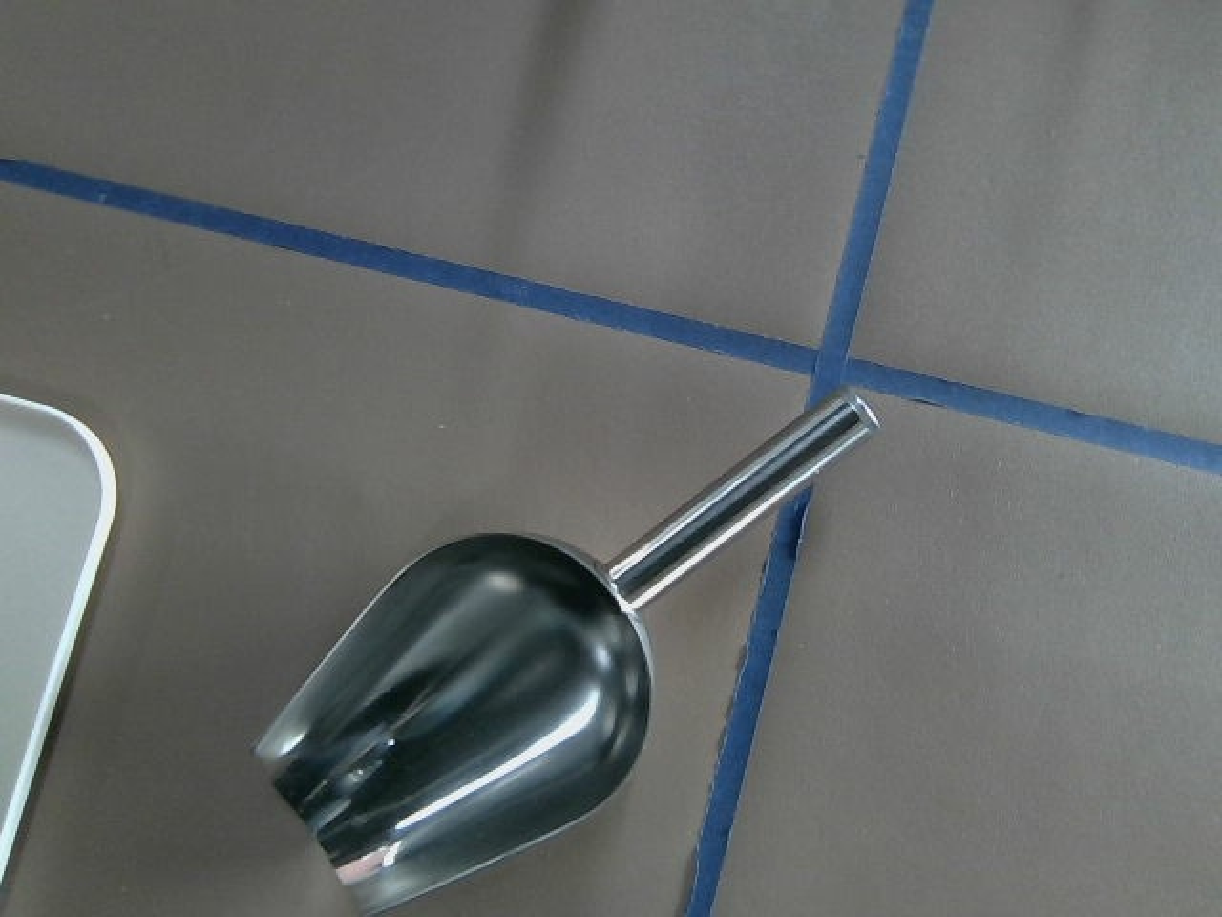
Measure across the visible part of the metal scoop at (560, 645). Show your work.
Physical size ≈ 23.0 cm
Endpoints: (308, 825), (874, 423)
Size in the image = √((874 - 308)² + (825 - 423)²) = 694 px
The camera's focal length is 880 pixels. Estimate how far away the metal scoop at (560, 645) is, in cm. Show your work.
Depth = focal length · physical size / size in the image = 880 · 23.0 / 694 = 29.2 cm
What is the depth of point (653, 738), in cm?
31.5
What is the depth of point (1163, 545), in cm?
31.1
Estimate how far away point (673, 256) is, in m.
0.329
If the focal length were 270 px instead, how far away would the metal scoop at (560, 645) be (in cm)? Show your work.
Depth = focal length · physical size / size in the image = 270 · 23.0 / 694 = 8.9 cm
